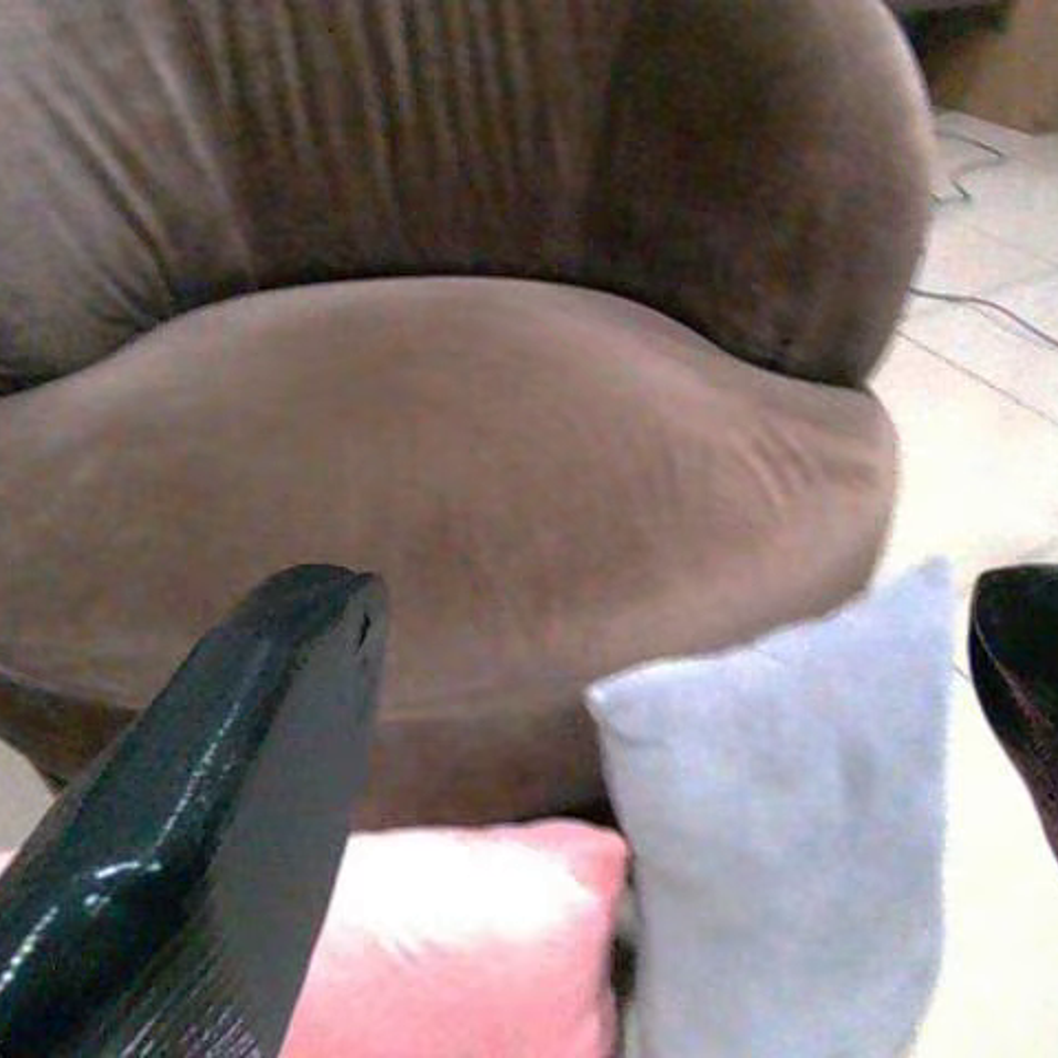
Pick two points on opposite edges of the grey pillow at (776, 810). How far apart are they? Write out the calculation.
True span: about 20.0 cm
Edge pixels: (618, 810), (942, 810)
Apparent span = 942 - 618 = 324 px
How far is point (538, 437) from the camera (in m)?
0.61
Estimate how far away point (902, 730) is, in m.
0.51
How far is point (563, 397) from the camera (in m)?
0.65
